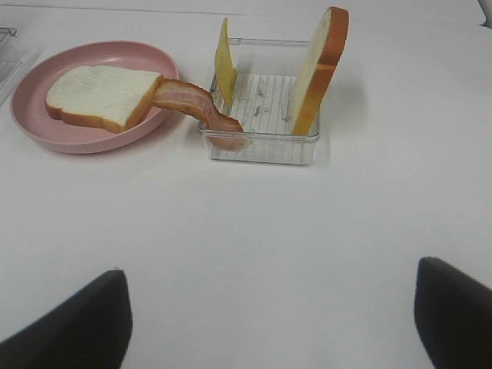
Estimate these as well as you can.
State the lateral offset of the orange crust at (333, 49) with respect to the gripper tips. Close to 7.2 cm right.
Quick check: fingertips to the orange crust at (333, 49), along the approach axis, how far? Estimated 32.2 cm.
